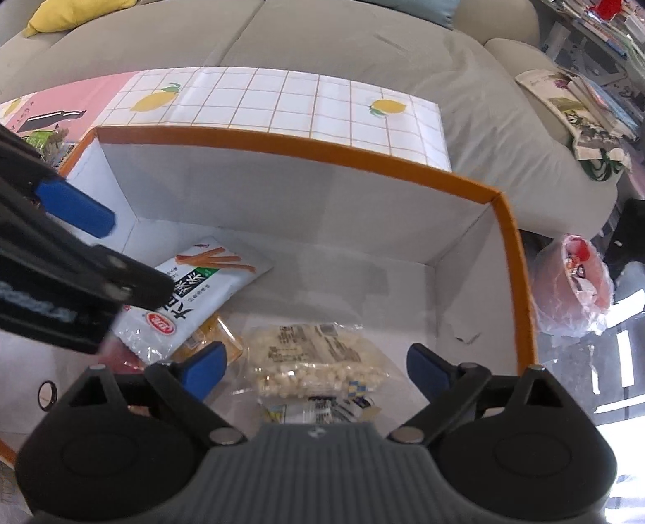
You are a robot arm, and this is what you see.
Is the gap between the camera and the orange-rimmed white box near (306, 146) smaller than 8 cm? Return a boolean. Answer: false
How far from the camera would you say the pink plastic bag near (575, 284) is? [centimetres] Answer: 56.0
Please report the distance between the lens and the grey sofa near (323, 44). [centimetres] Answer: 47.5
Range to the spot at (420, 308)? [centimetres] Answer: 25.9
What's the distance from my viewpoint to the spot at (422, 91)? [centimetres] Answer: 46.6
Seen from the camera, which is farther off, the spot at (166, 398) or the spot at (198, 181)? Answer: spot at (198, 181)
